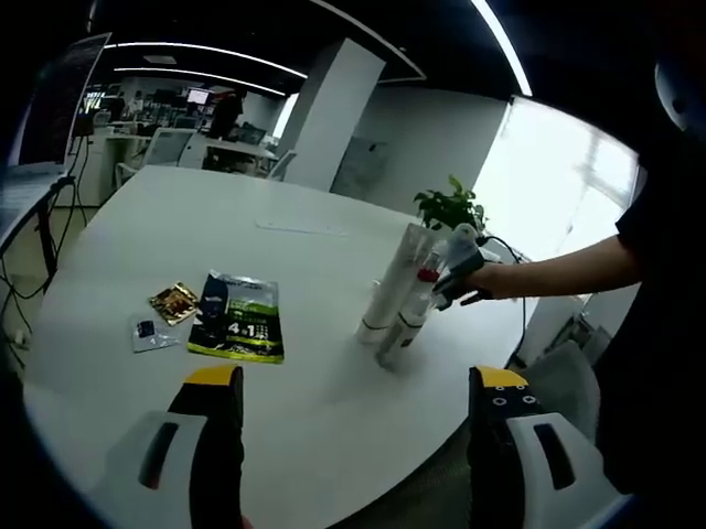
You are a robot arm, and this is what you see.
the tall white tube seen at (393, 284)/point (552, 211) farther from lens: point (552, 211)
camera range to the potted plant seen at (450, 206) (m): 1.03
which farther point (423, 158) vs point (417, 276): point (423, 158)
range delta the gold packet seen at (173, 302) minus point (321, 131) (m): -2.41
